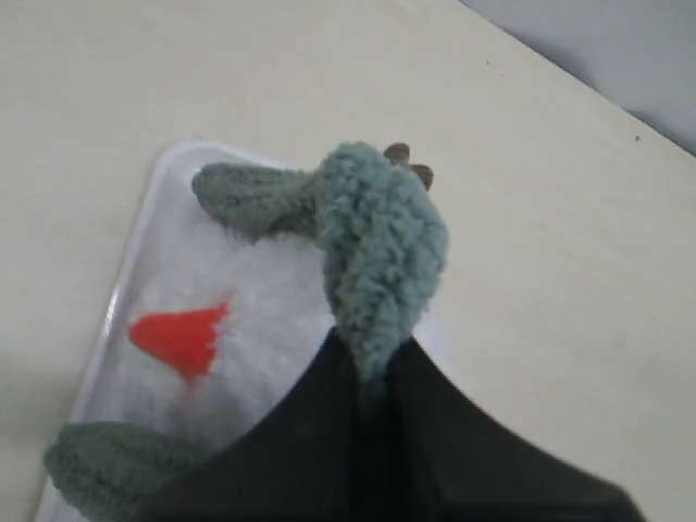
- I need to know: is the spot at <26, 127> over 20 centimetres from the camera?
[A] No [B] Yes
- [B]
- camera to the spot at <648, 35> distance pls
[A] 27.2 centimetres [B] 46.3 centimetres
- [B]
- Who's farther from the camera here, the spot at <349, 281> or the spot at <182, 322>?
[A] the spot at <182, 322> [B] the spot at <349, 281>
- [A]
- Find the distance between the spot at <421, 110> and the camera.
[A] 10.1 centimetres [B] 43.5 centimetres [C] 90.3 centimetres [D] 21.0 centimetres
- [B]
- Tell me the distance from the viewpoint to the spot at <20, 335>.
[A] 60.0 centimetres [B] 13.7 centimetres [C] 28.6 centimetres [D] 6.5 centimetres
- [C]
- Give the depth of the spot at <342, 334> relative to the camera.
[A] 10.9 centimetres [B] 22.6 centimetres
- [A]
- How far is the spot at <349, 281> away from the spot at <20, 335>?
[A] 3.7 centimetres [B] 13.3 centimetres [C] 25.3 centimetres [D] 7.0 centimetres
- [C]
